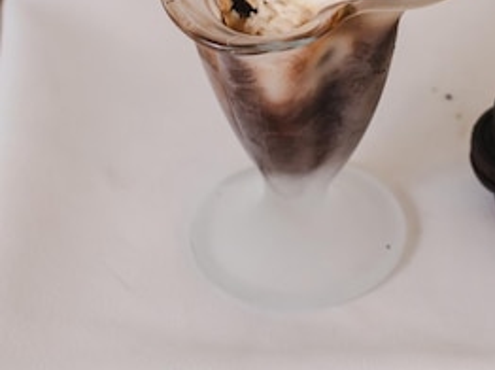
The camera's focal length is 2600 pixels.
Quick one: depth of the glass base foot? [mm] 917 mm
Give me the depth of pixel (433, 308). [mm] 889 mm
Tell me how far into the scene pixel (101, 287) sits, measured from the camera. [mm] 886 mm
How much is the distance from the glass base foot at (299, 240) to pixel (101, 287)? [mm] 74 mm
